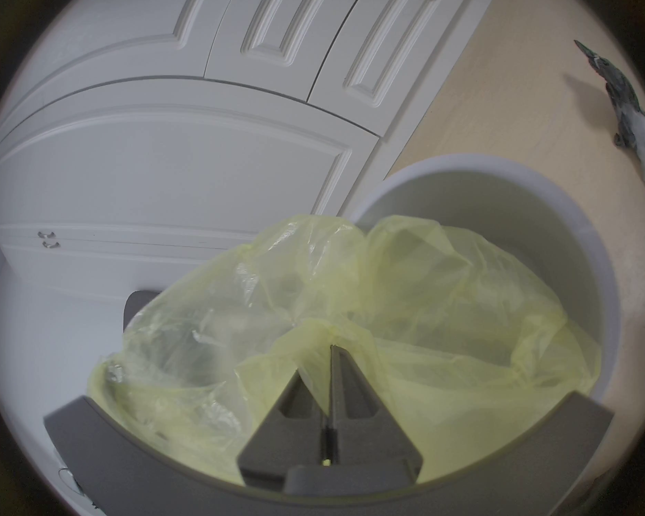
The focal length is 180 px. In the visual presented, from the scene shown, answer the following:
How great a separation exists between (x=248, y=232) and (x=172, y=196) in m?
0.208

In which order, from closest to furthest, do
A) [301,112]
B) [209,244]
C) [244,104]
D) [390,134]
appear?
1. [244,104]
2. [301,112]
3. [390,134]
4. [209,244]

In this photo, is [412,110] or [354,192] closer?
[412,110]

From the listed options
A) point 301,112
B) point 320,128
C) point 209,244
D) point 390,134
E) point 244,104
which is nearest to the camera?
point 244,104

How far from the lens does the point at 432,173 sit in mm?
91

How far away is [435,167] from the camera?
0.090m

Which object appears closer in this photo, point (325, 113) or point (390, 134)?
point (325, 113)

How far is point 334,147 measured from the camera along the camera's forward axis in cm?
34.0

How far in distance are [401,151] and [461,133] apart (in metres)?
0.160

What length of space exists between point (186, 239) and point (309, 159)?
0.381m

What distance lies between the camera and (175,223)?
361 millimetres

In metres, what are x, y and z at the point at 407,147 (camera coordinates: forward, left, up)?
(0.371, -0.210, 0.273)

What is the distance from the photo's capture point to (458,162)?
0.076 m

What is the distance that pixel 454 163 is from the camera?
78 millimetres

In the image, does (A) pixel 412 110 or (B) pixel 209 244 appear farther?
(B) pixel 209 244

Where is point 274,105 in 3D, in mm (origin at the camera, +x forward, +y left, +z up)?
(247, 84, 266)

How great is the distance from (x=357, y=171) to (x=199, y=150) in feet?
1.138

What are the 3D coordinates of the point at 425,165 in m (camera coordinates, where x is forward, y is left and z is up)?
(0.096, -0.065, 0.059)

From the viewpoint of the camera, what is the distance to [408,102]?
0.934ft

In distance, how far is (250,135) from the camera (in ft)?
0.909

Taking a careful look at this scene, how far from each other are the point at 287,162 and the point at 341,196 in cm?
17.0

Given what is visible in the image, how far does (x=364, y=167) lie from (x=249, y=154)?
0.264m

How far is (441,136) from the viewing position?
0.941ft
